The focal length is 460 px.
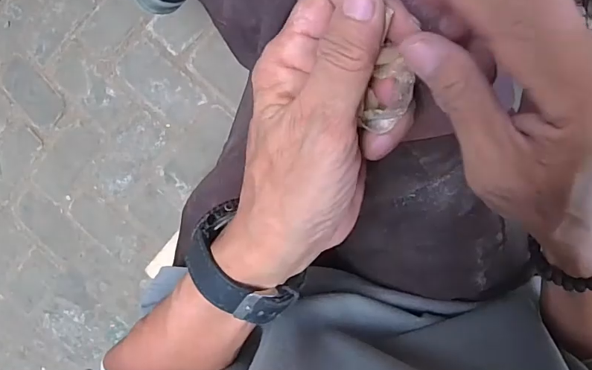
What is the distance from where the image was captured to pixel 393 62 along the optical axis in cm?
19.0

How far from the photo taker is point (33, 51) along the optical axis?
820 millimetres

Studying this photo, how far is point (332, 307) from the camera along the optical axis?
0.316 metres

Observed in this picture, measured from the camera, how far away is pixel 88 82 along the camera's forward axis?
0.841 m

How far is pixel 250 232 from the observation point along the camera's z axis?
0.202 metres

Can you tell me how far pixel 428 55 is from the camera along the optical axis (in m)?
0.167

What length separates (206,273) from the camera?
0.756 feet

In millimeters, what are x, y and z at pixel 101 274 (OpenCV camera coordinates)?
(-434, 199, 943)

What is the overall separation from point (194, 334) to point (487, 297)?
0.232 m

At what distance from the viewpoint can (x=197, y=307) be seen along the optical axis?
25.1 centimetres

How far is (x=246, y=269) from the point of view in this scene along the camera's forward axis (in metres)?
0.213

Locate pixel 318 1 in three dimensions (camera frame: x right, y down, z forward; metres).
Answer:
(0.010, -0.078, 0.184)

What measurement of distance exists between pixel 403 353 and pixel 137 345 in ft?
0.585

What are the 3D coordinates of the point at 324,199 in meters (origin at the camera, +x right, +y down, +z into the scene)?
(0.012, 0.006, 0.185)
